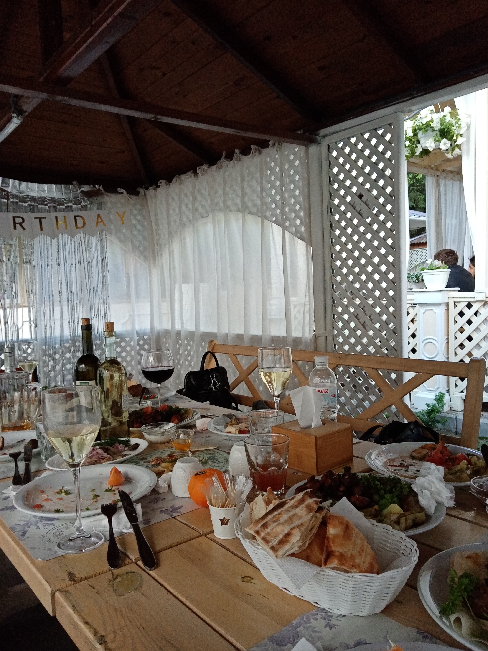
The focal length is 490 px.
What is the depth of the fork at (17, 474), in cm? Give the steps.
Endpoints: (14, 452), (18, 486)
Actual span ≈ 7.8 cm
Span in pixels = sqrt((18 - 14)^2 + (486 - 452)^2) = 34 px
Depth = focal length * actual span / span in pixels = 490 * 7.8 / 34 = 112.4 cm
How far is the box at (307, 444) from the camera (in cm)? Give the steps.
Endpoints: (271, 430), (352, 430)
Actual span ≈ 17.3 cm
Span in pixels = 352 - 271 = 81 px
Depth = focal length * actual span / span in pixels = 490 * 17.3 / 81 = 104.7 cm
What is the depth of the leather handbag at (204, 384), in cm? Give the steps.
Endpoints: (176, 392), (230, 393)
Actual span ≈ 23.6 cm
Span in pixels = sqrt((230 - 176)^2 + (393 - 392)^2) = 54 px
Depth = focal length * actual span / span in pixels = 490 * 23.6 / 54 = 214.1 cm
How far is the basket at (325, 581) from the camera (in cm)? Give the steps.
Endpoints: (237, 535), (418, 549)
Actual span ≈ 23.9 cm
Span in pixels = sqrt((418 - 237)^2 + (549 - 535)^2) = 182 px
Depth = focal length * actual span / span in pixels = 490 * 23.9 / 182 = 64.3 cm
